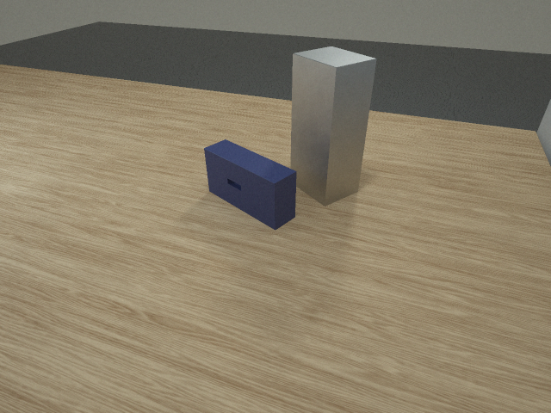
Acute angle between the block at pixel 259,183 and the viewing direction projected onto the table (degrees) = 46
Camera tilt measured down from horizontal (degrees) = 35
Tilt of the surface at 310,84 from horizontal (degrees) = 90
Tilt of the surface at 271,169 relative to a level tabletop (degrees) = 0
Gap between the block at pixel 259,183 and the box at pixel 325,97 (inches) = 2.3
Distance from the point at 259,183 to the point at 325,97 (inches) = 6.2
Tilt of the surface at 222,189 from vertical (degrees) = 0
